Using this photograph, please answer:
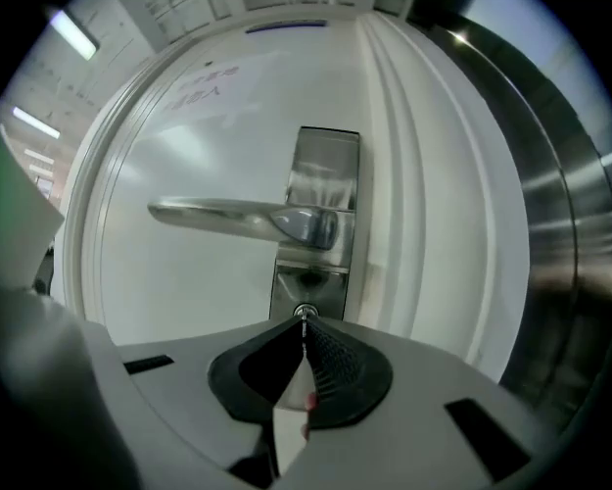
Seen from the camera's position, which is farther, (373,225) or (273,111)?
(273,111)

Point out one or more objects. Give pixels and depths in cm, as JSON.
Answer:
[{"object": "key", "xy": [304, 312], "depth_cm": 11.6}, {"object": "lever handle", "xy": [241, 220], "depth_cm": 7.2}, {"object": "door lock", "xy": [309, 285], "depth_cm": 11.9}]

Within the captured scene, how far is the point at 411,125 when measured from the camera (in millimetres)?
101

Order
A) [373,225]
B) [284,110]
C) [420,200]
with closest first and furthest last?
1. [420,200]
2. [373,225]
3. [284,110]

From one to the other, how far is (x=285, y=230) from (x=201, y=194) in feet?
0.469

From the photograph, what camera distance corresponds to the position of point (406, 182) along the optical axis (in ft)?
0.329

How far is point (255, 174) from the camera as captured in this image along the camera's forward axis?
0.462 feet

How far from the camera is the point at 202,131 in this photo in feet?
0.500

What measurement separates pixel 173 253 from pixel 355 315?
0.209 meters

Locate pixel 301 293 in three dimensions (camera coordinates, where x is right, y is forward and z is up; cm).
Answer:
(-0.4, 12.0, -4.0)

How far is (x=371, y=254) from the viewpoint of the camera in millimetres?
120

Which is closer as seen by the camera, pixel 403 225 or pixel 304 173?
pixel 403 225

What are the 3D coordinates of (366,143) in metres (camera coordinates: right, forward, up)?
(0.064, 0.132, 0.107)

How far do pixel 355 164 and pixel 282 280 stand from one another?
12.8 cm

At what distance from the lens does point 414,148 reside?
10.0 centimetres

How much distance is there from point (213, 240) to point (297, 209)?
115 millimetres

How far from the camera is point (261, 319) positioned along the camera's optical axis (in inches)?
5.08

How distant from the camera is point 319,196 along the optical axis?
0.129 metres
